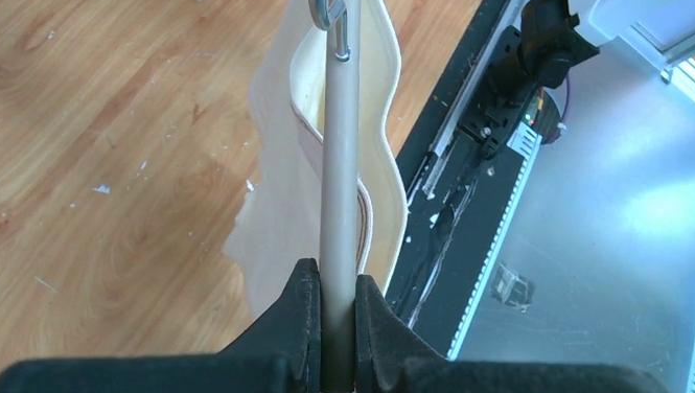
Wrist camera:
Is the spot at (72, 200) nearer the camera than the spot at (418, 304) is? Return a boolean.
True
Is the spot at (293, 331) nearer the camera than the spot at (452, 40) is? Return a boolean.
True
Is the spot at (113, 5) nearer the camera than the spot at (623, 99) is? Return a boolean.
True
How far from the spot at (72, 200) is the spot at (452, 40) in centimeters?
49
Please verify whether the lens is less than 100 cm from the spot at (635, 293). Return a boolean.
True
